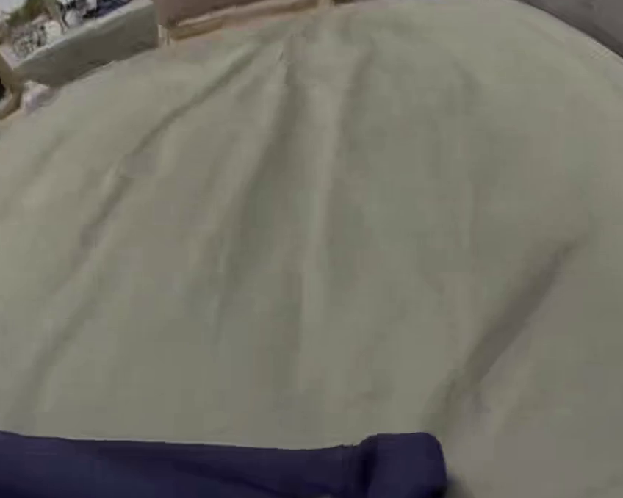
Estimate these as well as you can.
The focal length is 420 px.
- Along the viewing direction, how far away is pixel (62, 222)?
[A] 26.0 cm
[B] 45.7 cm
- [A]
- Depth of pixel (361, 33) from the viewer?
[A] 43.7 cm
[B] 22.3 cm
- [A]
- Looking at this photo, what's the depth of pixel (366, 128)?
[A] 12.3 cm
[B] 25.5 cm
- [B]
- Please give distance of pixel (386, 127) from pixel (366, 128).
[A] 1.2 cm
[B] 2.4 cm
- [A]
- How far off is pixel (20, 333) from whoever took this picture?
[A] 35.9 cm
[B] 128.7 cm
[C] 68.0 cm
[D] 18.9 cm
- [D]
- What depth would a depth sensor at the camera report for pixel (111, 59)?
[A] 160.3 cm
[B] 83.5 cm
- [A]
